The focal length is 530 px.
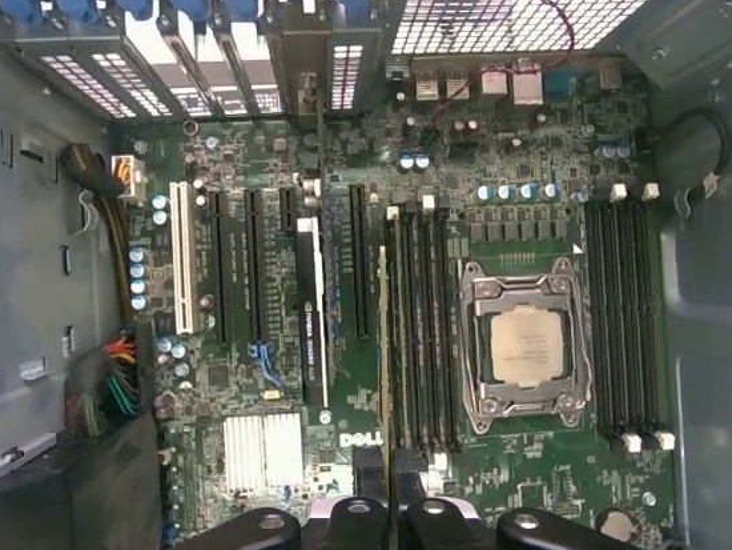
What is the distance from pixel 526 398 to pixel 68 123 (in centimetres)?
29.1

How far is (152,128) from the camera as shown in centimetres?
30.7

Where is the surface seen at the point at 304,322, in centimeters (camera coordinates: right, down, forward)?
(-2.9, 2.2, 24.7)

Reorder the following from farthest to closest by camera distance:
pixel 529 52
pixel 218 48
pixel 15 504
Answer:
pixel 529 52 > pixel 218 48 > pixel 15 504

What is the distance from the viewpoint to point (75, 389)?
0.774 feet

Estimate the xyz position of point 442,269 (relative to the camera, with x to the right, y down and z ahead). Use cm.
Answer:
(4.5, -0.3, 31.6)

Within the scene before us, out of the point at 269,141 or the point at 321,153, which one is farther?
the point at 269,141

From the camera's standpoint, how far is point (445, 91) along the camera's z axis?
1.014 ft

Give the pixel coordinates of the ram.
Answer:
(383, 344)

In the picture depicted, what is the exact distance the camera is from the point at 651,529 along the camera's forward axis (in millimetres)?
327

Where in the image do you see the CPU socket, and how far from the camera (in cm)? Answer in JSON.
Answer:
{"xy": [523, 346], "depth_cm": 31.5}

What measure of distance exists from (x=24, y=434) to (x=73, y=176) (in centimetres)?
11.7

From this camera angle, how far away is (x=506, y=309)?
31.6cm

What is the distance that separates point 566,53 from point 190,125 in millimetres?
218

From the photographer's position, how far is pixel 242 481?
0.300 m

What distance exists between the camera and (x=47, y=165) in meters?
0.232

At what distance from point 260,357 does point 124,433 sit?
8.2 cm

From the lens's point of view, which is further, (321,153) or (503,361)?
(503,361)

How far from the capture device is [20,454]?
0.646 ft
